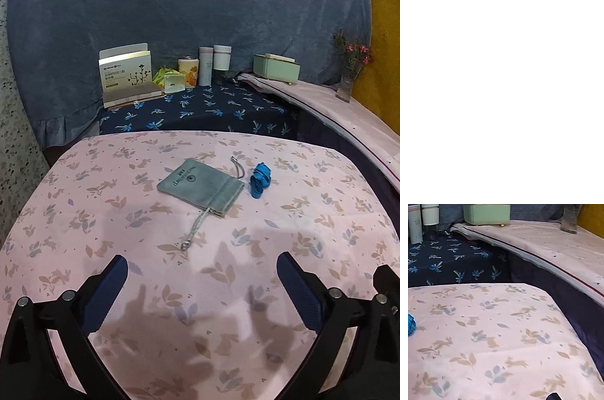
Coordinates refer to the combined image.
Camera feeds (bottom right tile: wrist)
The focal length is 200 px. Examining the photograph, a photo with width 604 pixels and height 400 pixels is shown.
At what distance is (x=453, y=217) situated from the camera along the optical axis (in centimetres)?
89.9

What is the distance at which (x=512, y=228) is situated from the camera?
0.855m

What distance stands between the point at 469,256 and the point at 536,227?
1.437 feet

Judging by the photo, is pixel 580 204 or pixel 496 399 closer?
pixel 496 399

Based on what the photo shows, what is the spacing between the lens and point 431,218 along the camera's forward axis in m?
0.822

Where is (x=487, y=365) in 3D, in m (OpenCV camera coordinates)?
(-0.023, 0.079, 0.240)

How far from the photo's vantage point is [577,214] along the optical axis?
0.989 metres

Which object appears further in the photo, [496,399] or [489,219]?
[489,219]

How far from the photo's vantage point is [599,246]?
0.832 metres

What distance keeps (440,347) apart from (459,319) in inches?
2.75

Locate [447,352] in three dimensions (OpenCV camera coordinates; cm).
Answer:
(-7.8, 6.7, 25.2)

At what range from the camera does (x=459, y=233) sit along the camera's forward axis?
0.916m

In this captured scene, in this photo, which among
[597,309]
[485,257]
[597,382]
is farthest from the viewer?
[485,257]

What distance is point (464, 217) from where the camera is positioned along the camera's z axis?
2.929 feet

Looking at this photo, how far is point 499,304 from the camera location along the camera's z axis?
1.198 ft

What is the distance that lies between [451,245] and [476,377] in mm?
696

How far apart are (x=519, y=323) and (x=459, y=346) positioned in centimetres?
10.6
